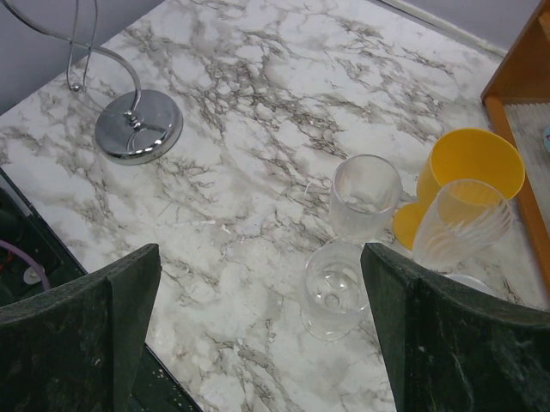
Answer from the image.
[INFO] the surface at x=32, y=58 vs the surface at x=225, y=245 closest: the surface at x=225, y=245
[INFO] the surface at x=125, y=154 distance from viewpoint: 534 millimetres
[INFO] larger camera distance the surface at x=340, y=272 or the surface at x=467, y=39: the surface at x=467, y=39
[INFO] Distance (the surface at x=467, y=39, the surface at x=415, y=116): 211 millimetres
